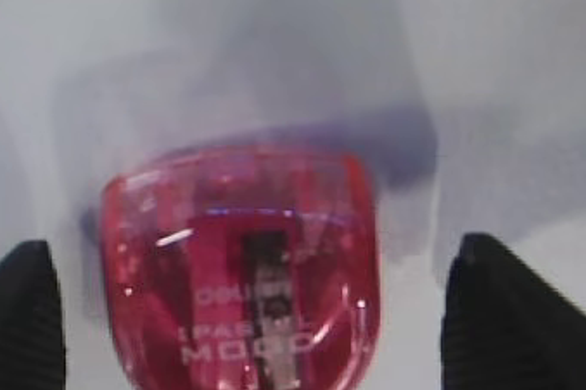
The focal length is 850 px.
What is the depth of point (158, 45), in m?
0.116
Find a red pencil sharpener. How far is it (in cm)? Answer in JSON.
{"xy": [241, 251], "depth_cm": 11.2}
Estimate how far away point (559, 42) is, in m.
0.119
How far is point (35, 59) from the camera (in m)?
0.116
